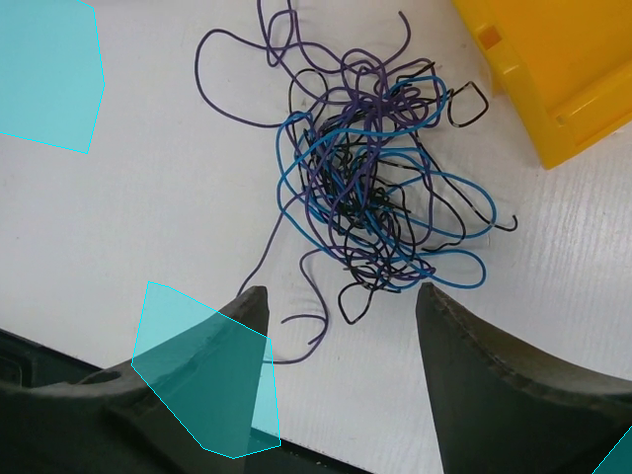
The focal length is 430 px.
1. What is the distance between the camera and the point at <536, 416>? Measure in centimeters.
About 5.5 cm.
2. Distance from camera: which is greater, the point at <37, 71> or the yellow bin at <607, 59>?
The point at <37, 71> is deeper.
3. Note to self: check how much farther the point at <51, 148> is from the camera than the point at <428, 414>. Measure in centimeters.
Roughly 10.2 cm farther from the camera.
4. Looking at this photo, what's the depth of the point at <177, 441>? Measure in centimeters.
Roughly 7.0 cm from the viewpoint.
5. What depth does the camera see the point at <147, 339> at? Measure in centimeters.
About 34.7 cm.
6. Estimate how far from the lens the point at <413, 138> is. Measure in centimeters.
The camera is 24.3 cm from the point at <413, 138>.
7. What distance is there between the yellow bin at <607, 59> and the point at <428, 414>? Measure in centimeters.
About 22.4 cm.
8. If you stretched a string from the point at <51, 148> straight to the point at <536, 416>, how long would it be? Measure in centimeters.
41.0 cm
